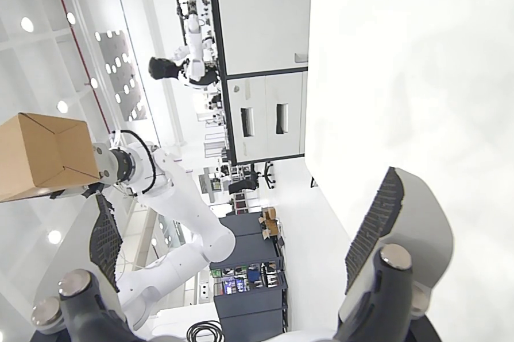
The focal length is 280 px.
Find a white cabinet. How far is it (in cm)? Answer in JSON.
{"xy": [264, 116], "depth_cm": 99.0}
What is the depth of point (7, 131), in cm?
28.4
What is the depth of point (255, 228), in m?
4.23
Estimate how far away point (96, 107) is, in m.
5.71
